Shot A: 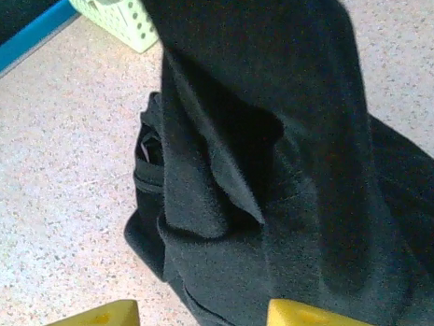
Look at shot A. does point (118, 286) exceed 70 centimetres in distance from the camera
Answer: nope
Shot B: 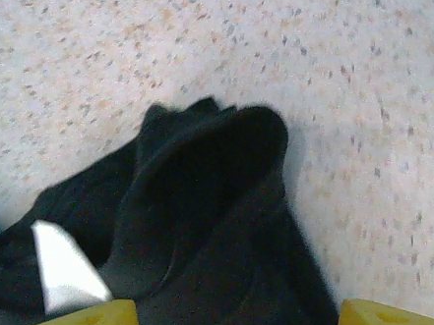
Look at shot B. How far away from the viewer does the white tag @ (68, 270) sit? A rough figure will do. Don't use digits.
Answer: fourteen centimetres
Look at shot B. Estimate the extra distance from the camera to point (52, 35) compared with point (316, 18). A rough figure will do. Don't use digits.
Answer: four centimetres
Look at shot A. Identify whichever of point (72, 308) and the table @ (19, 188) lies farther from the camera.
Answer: the table @ (19, 188)
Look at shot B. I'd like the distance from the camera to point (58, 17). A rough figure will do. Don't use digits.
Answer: nineteen centimetres
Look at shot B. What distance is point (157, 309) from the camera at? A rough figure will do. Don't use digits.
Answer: twelve centimetres
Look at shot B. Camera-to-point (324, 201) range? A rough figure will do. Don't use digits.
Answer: fifteen centimetres
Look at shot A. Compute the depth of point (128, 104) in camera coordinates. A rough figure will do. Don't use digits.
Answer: forty-five centimetres
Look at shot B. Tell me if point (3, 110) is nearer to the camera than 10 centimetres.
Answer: nope
